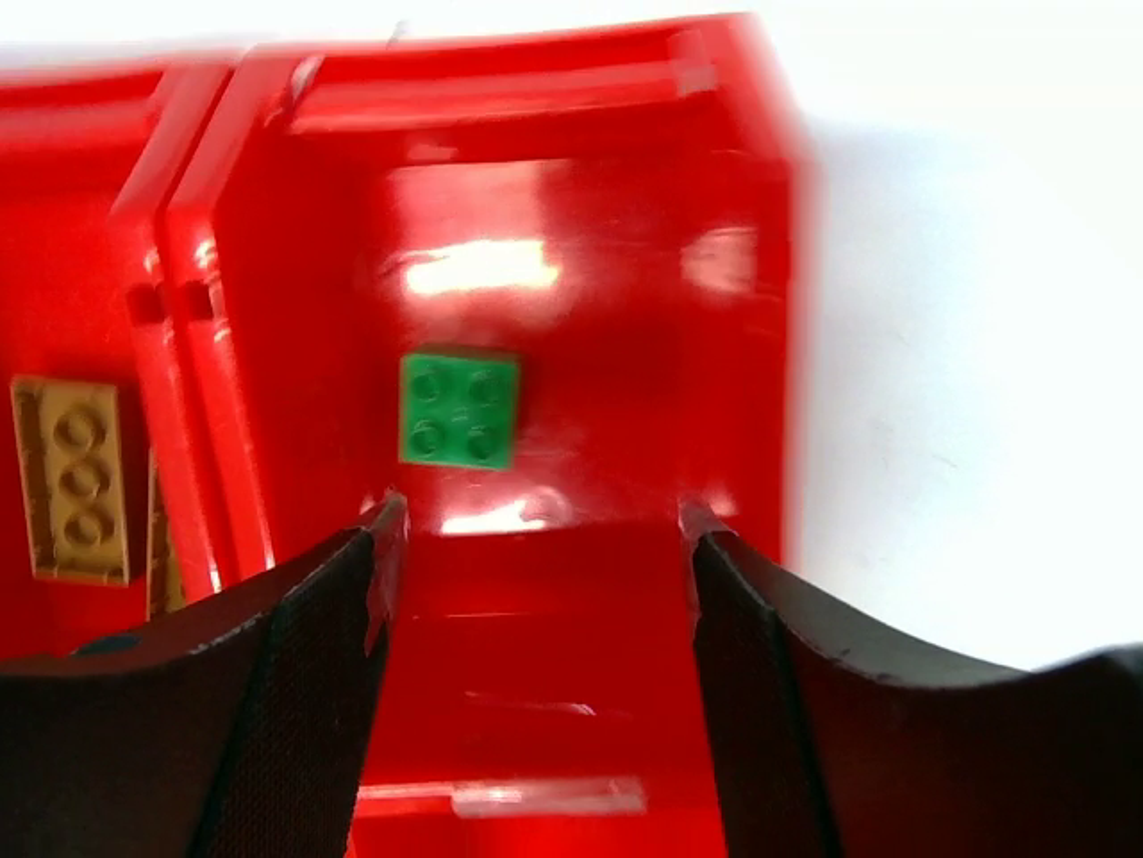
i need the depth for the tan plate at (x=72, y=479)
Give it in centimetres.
About 21.9 cm.

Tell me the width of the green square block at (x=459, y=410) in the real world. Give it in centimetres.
3.3 cm

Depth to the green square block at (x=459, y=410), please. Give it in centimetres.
20.1 cm or so.

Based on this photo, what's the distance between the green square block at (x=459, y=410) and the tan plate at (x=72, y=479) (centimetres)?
Around 13.0 cm.

